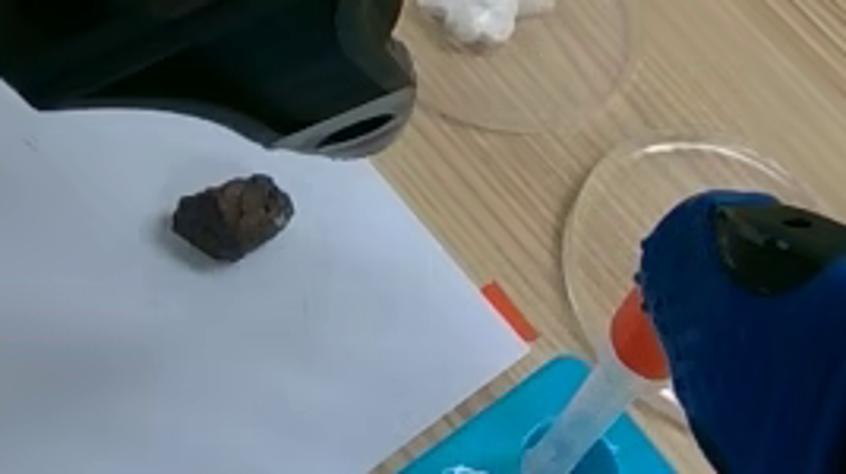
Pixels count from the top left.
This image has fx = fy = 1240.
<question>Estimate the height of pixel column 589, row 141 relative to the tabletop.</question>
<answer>Its height is 0.0 cm.</answer>
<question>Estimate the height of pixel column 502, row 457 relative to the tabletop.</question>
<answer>Its height is 1.9 cm.</answer>
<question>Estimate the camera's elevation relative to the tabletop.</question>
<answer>It's 28.6 cm up.</answer>
